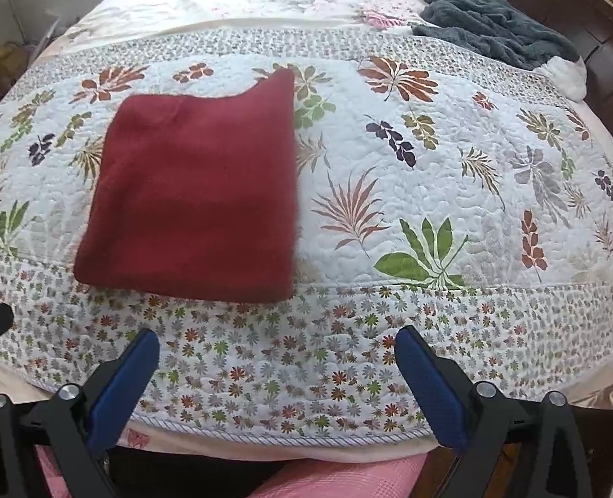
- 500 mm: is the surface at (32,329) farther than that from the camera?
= No
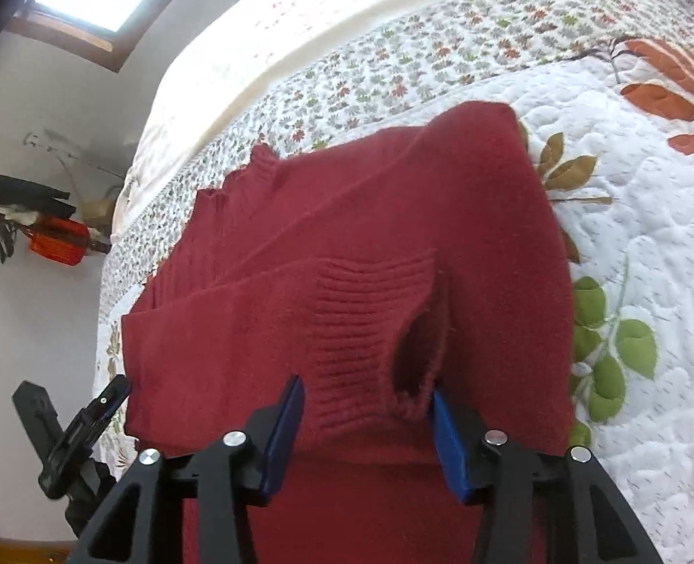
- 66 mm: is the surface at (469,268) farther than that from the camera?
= Yes
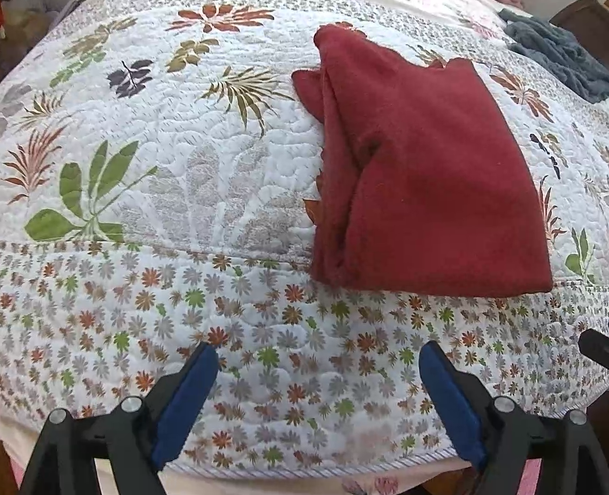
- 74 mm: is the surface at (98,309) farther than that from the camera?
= Yes
